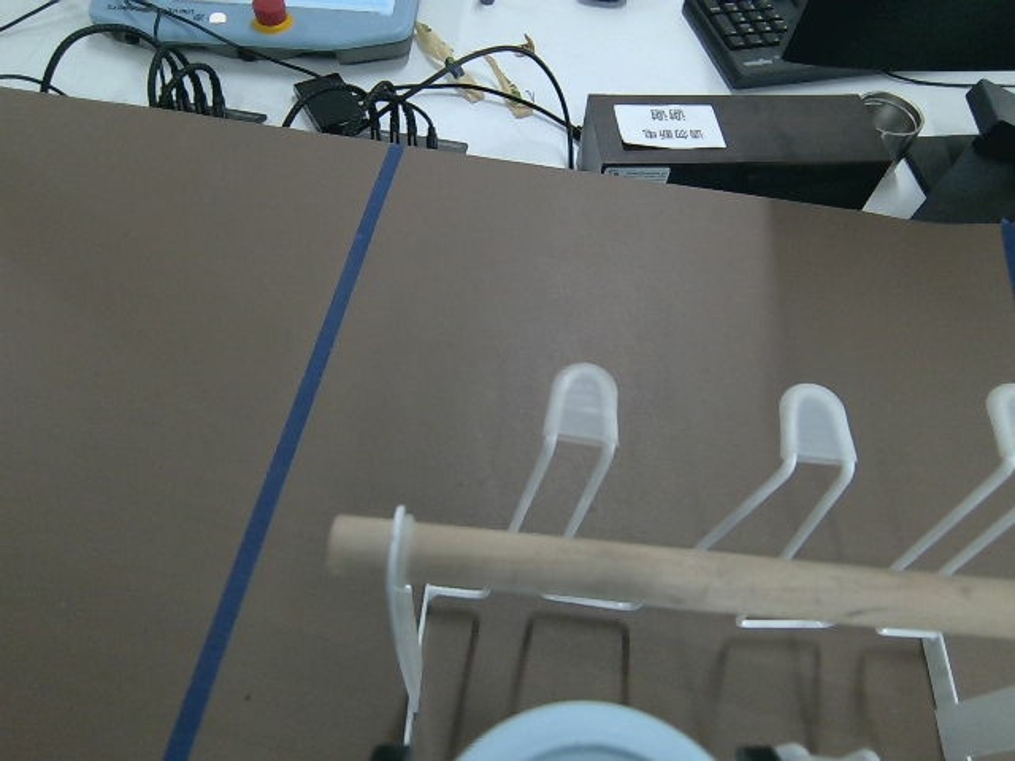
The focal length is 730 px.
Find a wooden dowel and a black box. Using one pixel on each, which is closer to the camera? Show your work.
Wooden dowel: at (452, 555), depth ~ 16.3 cm
Black box: at (812, 149), depth ~ 56.1 cm
Compare the depths: 16.3 < 56.1
Closer: wooden dowel
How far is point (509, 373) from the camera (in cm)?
39.6
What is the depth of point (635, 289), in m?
0.432
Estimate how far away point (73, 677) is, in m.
0.305
